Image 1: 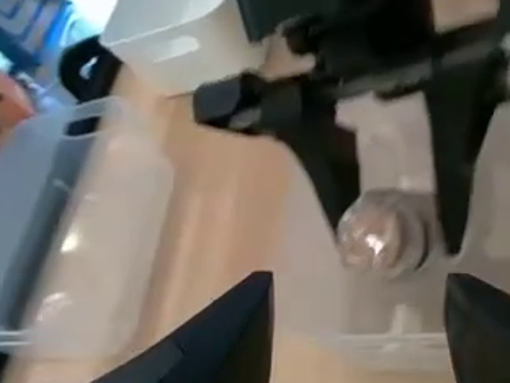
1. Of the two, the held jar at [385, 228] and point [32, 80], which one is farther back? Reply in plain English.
Checking the held jar at [385, 228] against point [32, 80], the farther from the camera turns out to be point [32, 80].
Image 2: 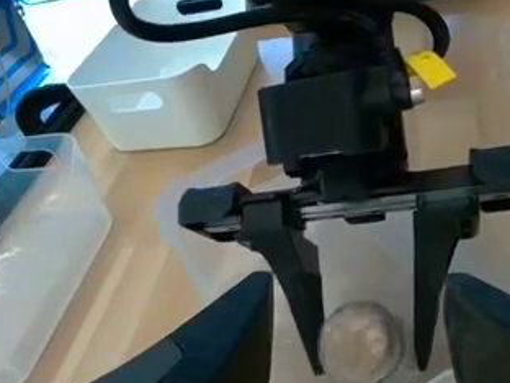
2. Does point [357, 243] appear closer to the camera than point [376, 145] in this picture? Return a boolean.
False
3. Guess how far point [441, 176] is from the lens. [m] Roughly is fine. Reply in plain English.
From the lens, point [441, 176] is about 0.25 metres away.
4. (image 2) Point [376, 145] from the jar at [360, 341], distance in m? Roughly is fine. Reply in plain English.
The Euclidean distance from point [376, 145] to the jar at [360, 341] measures 0.09 metres.
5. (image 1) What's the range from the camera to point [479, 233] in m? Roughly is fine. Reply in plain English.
The depth of point [479, 233] is 0.31 metres.
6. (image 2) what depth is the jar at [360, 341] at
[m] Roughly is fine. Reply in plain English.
Along the camera's viewing axis, the jar at [360, 341] is 0.23 metres out.
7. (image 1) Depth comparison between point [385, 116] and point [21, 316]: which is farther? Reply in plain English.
Depth comparison of point [385, 116] and point [21, 316]: the farther is point [21, 316].
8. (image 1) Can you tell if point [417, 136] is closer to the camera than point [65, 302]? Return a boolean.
True
